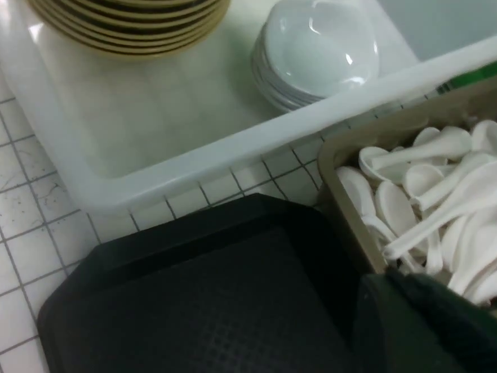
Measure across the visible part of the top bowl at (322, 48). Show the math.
Actual size: about 12.5 cm
Edges: (265, 47), (377, 47)
Size in pixels = 377 - 265 = 112 px
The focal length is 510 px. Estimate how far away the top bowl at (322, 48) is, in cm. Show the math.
Distance = focal length * actual size / size in pixels = 510 * 12.5 / 112 = 56.9 cm
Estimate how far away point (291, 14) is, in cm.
55.9
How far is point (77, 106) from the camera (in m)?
0.557
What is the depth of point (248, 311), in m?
0.505
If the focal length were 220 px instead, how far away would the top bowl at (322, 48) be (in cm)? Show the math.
Distance = focal length * actual size / size in pixels = 220 * 12.5 / 112 = 24.6 cm
